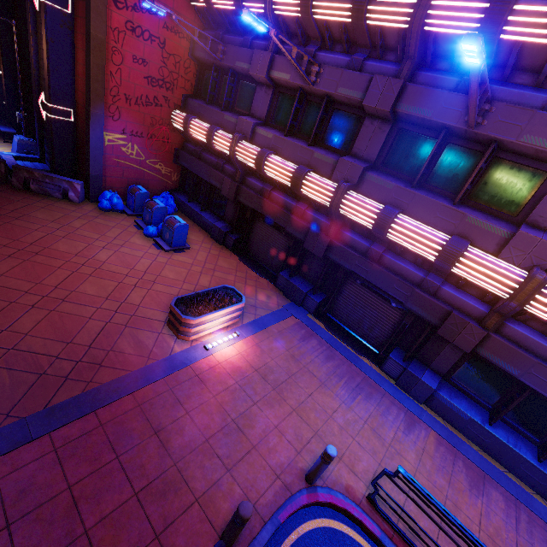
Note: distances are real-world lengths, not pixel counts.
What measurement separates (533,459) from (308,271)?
805 centimetres

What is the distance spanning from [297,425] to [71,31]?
16339 millimetres

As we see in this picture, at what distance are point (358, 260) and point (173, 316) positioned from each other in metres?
5.92

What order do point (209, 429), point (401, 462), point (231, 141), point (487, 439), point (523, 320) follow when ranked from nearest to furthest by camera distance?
1. point (209, 429)
2. point (401, 462)
3. point (523, 320)
4. point (487, 439)
5. point (231, 141)

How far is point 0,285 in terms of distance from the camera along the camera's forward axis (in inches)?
278

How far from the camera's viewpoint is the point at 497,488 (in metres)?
6.71

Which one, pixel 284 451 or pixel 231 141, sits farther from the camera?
pixel 231 141

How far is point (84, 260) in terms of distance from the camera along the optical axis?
8.95m

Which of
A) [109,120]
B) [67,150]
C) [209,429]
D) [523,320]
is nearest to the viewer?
[209,429]

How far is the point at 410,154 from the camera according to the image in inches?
318

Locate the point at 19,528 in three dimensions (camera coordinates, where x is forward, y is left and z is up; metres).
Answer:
(3.75, 3.49, -3.50)

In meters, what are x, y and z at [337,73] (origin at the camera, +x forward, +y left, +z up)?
(8.35, -1.94, 6.12)

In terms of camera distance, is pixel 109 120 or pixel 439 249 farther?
pixel 109 120

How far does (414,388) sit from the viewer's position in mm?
8344

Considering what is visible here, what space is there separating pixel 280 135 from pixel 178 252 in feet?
20.0

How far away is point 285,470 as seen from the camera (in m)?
5.49

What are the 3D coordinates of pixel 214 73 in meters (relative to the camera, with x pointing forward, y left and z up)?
(12.59, 2.70, 9.19)

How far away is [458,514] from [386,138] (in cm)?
955

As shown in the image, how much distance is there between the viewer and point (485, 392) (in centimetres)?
790

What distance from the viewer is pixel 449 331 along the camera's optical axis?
7461mm

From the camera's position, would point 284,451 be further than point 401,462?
No

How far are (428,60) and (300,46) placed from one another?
14.8 ft

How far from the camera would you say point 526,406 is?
24.1ft
